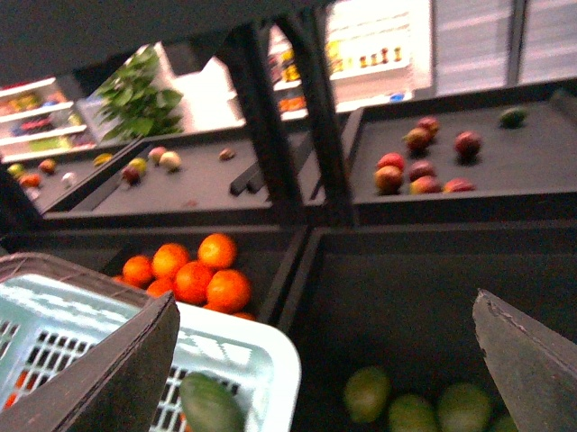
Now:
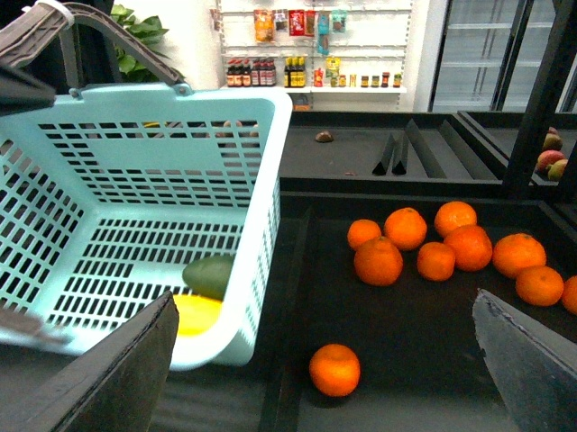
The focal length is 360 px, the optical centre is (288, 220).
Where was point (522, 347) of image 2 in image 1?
on the gripper
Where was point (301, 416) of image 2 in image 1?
out of view
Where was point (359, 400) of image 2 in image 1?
out of view
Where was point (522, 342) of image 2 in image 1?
on the gripper
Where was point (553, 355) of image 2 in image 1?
on the gripper
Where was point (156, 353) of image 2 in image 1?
on the gripper
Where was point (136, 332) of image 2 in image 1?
on the gripper
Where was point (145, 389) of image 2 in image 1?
on the gripper
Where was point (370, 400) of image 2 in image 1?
out of view
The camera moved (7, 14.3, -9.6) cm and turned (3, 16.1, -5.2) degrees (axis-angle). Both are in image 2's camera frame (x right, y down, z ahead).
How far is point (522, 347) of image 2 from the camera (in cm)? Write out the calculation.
Same point in image 1: it moves with the camera, so can't triangulate
Depth by eye ≈ 8.0 cm
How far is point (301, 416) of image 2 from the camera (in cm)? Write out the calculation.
Same point in image 1: out of view, so can't triangulate
Depth by eye ≈ 50.2 cm
